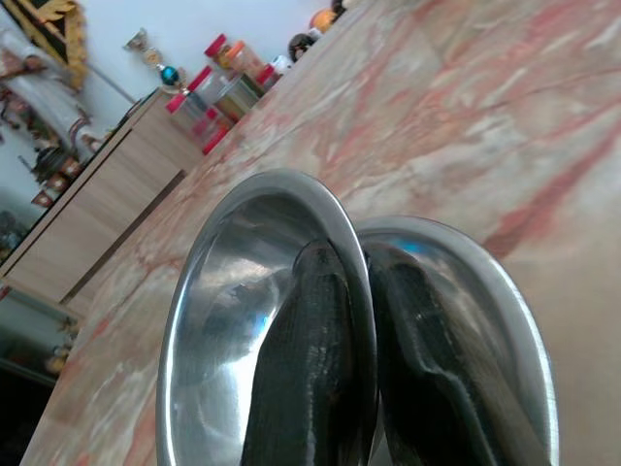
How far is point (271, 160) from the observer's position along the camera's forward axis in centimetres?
53.2

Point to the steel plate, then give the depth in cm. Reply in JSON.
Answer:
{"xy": [484, 291], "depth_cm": 12.7}

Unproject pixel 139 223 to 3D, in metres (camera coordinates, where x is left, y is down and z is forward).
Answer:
(0.476, -0.010, 1.096)

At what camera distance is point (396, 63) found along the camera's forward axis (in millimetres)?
441

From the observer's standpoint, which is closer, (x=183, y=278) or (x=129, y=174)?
(x=183, y=278)

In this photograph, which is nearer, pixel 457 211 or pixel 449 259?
pixel 449 259

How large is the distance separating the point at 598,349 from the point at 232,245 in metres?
0.137

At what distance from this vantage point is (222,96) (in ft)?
4.061

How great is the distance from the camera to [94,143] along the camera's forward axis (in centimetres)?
124.8

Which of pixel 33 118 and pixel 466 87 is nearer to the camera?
pixel 466 87

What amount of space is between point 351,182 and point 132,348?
328 millimetres

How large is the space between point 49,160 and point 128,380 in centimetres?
95.2

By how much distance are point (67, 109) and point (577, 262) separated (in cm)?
147.0

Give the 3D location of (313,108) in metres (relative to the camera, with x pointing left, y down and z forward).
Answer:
(-0.006, -0.167, 0.551)

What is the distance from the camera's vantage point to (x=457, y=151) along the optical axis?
26.4 centimetres

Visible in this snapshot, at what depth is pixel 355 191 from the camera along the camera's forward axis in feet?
1.062

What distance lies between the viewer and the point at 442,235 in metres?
0.152

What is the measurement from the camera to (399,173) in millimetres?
296
